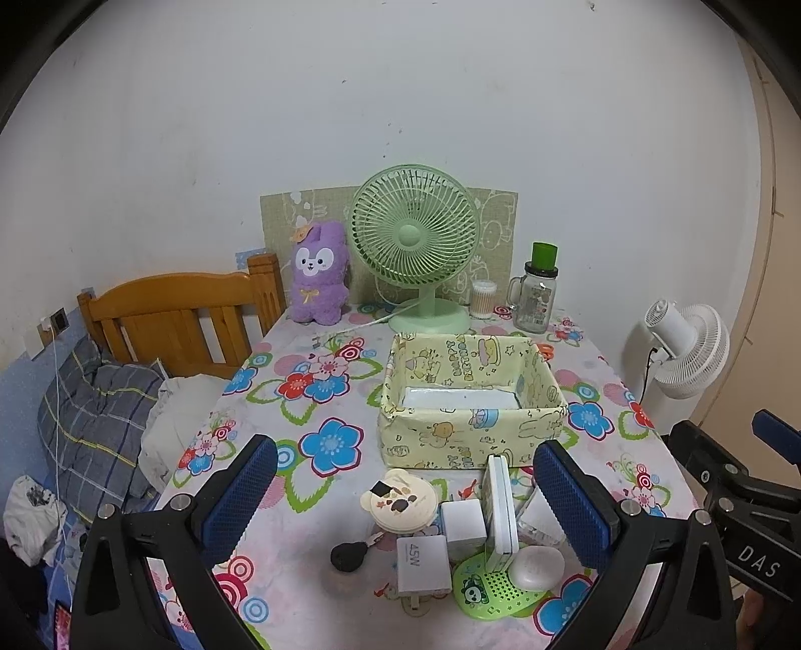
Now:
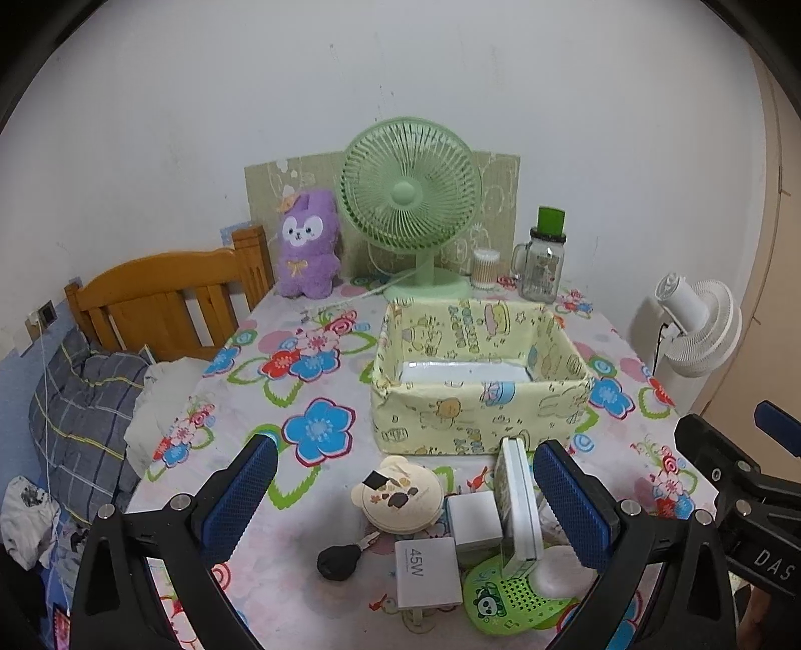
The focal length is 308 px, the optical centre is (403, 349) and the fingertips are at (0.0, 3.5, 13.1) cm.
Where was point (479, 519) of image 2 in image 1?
[467, 522]
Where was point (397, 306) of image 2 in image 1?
[402, 340]
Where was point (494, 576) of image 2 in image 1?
[479, 569]
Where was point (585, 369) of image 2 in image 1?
[562, 397]
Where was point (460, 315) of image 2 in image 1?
[456, 348]
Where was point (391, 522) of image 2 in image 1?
[393, 523]
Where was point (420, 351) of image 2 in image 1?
[421, 378]
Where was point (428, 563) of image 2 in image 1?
[424, 556]
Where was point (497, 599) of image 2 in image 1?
[481, 589]
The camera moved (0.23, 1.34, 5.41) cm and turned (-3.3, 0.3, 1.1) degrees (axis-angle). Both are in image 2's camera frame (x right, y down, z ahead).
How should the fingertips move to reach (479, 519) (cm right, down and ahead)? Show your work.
Same point in image 1: (467, 522)
Lens distortion: too large to triangulate
Depth ≈ 21.4 cm
Right of the camera ≈ 6.0 cm
Down from the camera ≈ 13.6 cm
Offset = (right, down, depth) - fingertips = (6.0, 13.6, 21.4) - (0.0, 3.5, 13.1) = (6.0, 10.1, 8.3) cm
If I closed now, would that point be between the fingertips? no
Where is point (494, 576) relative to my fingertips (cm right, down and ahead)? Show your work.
Same point in image 1: (479, 569)
Lens distortion: large, but it has little effect on this depth
Without the rotation = (479, 569) rotated by (3.3, -0.3, -1.1) degrees = (478, 542)
Parallax in y = 542 - 576 = -34 px
Pixels from centre = 542 - 349 = 193 px
Depth = (focal length × move down - pixels from centre × move ahead) / parallax = (308 × 1.34 - 193 × 5.41) / (-34) = (412.72 - 1044.13) / (-34) = -631.41 / (-34) = 18.6 cm
Right of the camera ≈ 7.1 cm
Down from the camera ≈ 17.8 cm
Offset = (right, down, depth) - fingertips = (7.1, 17.8, 18.6) - (0.0, 3.5, 13.1) = (7.1, 14.3, 5.5) cm
If I closed now, would that point be between the fingertips? no
